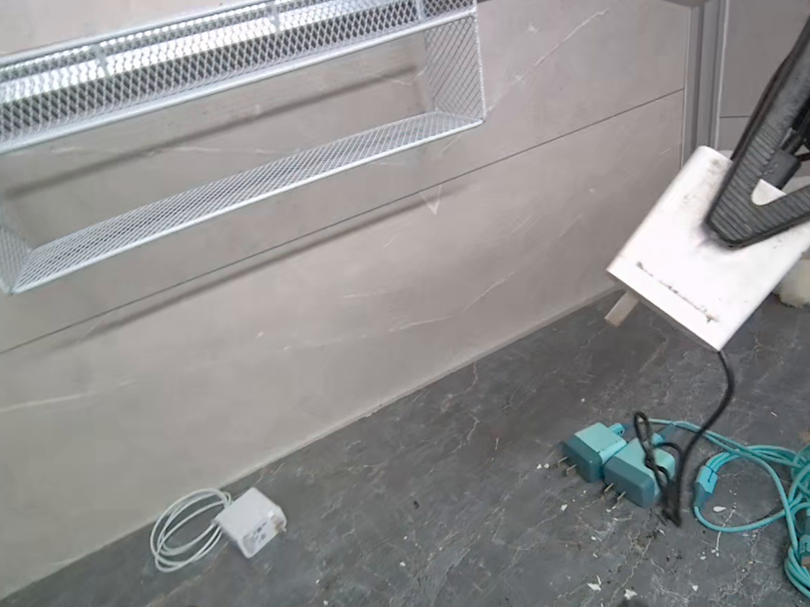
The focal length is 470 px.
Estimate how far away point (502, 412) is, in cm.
55.9
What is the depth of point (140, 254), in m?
0.480
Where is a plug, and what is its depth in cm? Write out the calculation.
Position in the image: (686, 281)
Endpoints: (645, 218), (760, 303)
Apparent size = √((760 − 645)² + (303 − 218)²) = 143 px
True size ≈ 5.3 cm
Distance = focal length × true size ÷ apparent size = 470 × 5.3 ÷ 143 = 17.4 cm
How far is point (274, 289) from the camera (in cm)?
54.8
